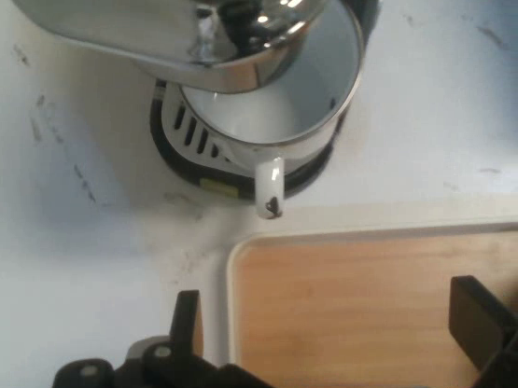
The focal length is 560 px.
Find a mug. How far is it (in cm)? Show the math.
Pixel: (285, 120)
Edge pixels: (225, 154), (358, 78)
Size in pixels = √((358 - 225)² + (154 - 78)²) = 153 px
Actual size ≈ 7.3 cm
Distance = focal length × actual size / size in pixels = 560 × 7.3 / 153 = 26.7 cm
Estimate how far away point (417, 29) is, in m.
0.356
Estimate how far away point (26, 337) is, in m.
0.344
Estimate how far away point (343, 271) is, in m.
0.333
